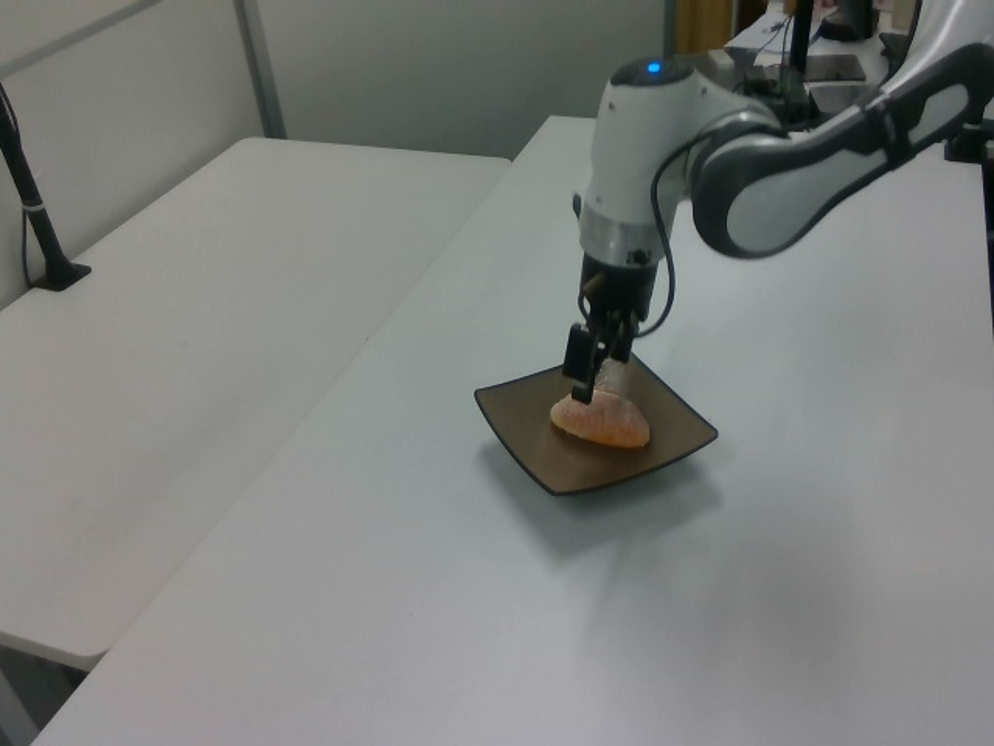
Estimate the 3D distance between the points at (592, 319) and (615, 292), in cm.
4.3
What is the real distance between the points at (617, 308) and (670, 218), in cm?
10.4
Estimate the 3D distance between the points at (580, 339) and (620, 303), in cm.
5.3
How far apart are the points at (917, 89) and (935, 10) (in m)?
0.08
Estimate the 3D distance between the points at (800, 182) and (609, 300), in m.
0.23
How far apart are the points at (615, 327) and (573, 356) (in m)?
0.06
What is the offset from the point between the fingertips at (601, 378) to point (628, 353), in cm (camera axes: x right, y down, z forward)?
3.1, -2.8, 1.8
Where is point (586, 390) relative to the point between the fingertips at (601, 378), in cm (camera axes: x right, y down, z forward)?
-2.2, 1.3, -5.2
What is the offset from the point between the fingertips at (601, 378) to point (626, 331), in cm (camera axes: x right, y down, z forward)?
2.8, -5.1, 0.5
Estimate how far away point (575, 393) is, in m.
0.99
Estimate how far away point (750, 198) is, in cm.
76.2
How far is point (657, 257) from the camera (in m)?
0.90
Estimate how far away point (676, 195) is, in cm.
87.7
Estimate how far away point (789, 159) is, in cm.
75.7
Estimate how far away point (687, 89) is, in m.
0.81
